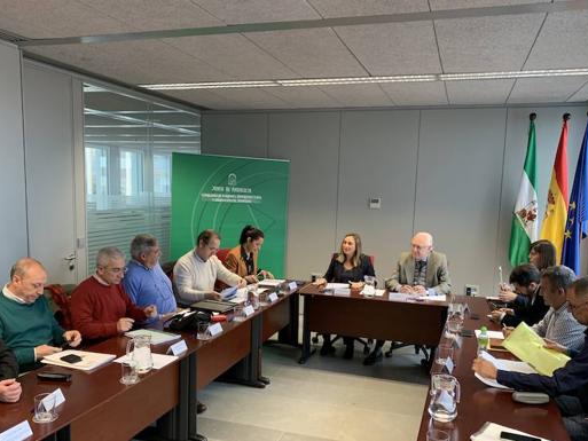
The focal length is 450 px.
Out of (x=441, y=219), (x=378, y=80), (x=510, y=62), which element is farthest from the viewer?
(x=441, y=219)

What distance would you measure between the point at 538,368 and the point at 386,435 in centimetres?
126

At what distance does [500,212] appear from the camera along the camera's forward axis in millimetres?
5451

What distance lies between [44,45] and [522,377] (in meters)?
3.66

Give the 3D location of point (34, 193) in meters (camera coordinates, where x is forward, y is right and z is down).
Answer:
(3.78, -2.20, -0.23)

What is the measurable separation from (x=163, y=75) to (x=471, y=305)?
11.2 feet

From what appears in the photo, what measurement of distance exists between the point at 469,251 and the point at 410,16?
3685 millimetres

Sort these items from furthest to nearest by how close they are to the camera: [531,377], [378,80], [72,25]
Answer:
[378,80] → [72,25] → [531,377]

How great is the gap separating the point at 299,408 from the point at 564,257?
3313mm

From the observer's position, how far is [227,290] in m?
3.83

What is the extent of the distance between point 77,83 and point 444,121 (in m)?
4.08

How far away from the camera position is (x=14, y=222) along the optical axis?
3307mm

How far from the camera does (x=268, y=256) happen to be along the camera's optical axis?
19.6 feet

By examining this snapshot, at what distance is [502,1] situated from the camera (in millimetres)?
2340

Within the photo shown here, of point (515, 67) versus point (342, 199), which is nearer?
point (515, 67)

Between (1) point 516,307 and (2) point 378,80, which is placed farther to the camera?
(2) point 378,80

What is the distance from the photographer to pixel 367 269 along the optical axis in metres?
4.71

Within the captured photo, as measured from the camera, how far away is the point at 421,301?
400 cm

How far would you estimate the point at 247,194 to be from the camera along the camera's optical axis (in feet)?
19.3

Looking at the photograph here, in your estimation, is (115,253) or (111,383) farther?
(115,253)

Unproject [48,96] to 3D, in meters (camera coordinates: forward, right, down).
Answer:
(3.89, -2.14, -1.08)

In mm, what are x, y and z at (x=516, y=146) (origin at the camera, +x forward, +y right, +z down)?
(5341, 2587, -868)

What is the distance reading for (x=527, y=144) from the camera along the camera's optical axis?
17.2ft
